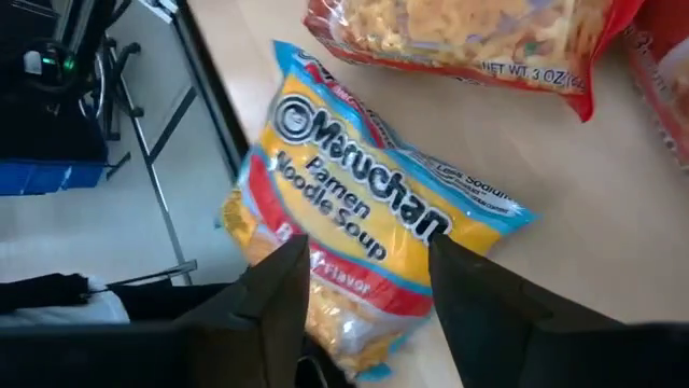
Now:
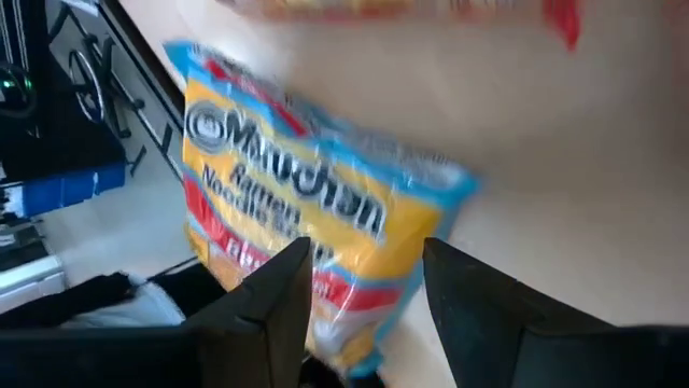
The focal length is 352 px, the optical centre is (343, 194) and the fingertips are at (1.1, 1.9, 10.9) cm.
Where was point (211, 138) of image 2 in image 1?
[294, 129]
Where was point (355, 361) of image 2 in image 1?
[365, 368]
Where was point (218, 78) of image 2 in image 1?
[316, 81]
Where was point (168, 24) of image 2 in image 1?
[236, 44]
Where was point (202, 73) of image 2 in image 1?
[303, 73]
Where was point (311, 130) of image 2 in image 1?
[388, 146]
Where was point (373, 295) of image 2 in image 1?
[410, 302]
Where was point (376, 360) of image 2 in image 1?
[383, 372]
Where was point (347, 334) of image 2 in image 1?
[370, 337]
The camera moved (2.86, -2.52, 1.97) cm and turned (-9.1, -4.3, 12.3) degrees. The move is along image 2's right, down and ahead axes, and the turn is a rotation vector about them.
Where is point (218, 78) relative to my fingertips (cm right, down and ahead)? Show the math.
Same point in image 1: (316, 81)
Lens distortion: small
Corrected for the turn = (316, 81) rotated by (9.1, 4.3, -12.3) degrees = (310, 23)
Shift in x = 310 - 218 = 92 px
Pixels from centre = 310 - 343 = -33 px
Depth = (focal length × move right - pixels from centre × move ahead) / shift = (352 × 2.86 - (-33) × 1.97) / 92 = (1006.72 - (-65.01)) / 92 = 1071.73 / 92 = 11.6 cm
Right of the camera = (x - centre x) × depth / focal length = (218 - 343) × 11.6 / 352 = -4.1 cm
Down from the camera = (y - centre y) × depth / focal length = (78 - 194) × 11.6 / 352 = -3.8 cm
From the fingertips = (right, down, depth) - fingertips = (-4.1, -3.8, 11.6) - (1.1, 1.9, 10.9) = (-5.2, -5.7, 0.7) cm
Between the fingers? no
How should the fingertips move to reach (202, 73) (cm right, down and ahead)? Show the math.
Same point in image 1: (303, 73)
Lens distortion: small
Corrected for the turn = (303, 73) rotated by (9.1, 4.3, -12.3) degrees = (295, 18)
Shift in x = 295 - 202 = 93 px
Pixels from centre = 295 - 343 = -48 px
Depth = (focal length × move right - pixels from centre × move ahead) / shift = (352 × 2.86 - (-48) × 1.97) / 93 = (1006.72 - (-94.56)) / 93 = 1101.28 / 93 = 11.8 cm
Right of the camera = (x - centre x) × depth / focal length = (202 - 343) × 11.8 / 352 = -4.7 cm
Down from the camera = (y - centre y) × depth / focal length = (73 - 194) × 11.8 / 352 = -4.1 cm
From the fingertips = (right, down, depth) - fingertips = (-4.7, -4.1, 11.8) - (1.1, 1.9, 10.9) = (-5.8, -6.0, 0.9) cm
Between the fingers? no
